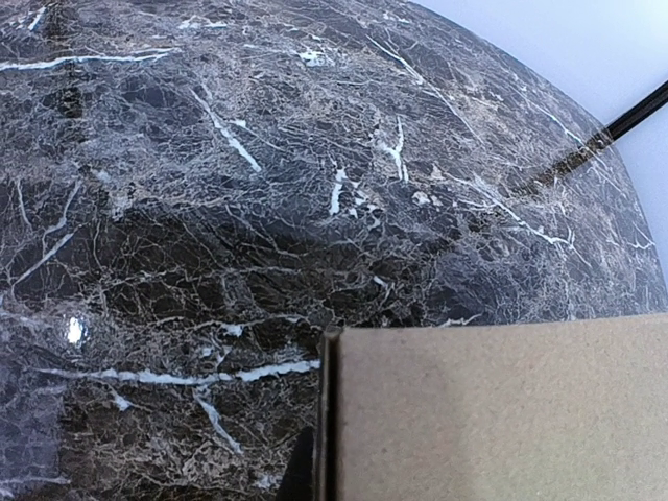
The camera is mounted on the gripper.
Prompt: distance from camera to the surface at (160, 459)?
(A) 38 millimeters
(B) 74 millimeters
(C) 271 millimeters
(D) 141 millimeters
Response: (D)

Prompt: Checking: how far is the surface at (137, 316) from my camera right now?
(A) 164 millimeters
(B) 89 millimeters
Response: (A)

Prompt: In this picture, how far from the camera is the surface at (500, 50)?
(A) 731 millimeters
(B) 484 millimeters
Response: (B)

Prompt: I want to know how far the surface at (160, 459) is from the surface at (137, 316).
(A) 591 millimeters
(B) 295 millimeters
(C) 147 millimeters
(D) 73 millimeters
Response: (D)

Prompt: Give me the range from the camera to the surface at (159, 387).
(A) 92 millimeters
(B) 155 millimeters
(C) 55 millimeters
Response: (B)

Prompt: How far from the camera would you say the surface at (64, 52) is?
(A) 319 millimeters
(B) 200 millimeters
(C) 508 millimeters
(D) 810 millimeters
Response: (B)

Prompt: Please compute the straight-line distance between the surface at (159, 387) and the surface at (440, 127).
(A) 867 millimeters
(B) 310 millimeters
(C) 1449 millimeters
(D) 518 millimeters
Response: (B)

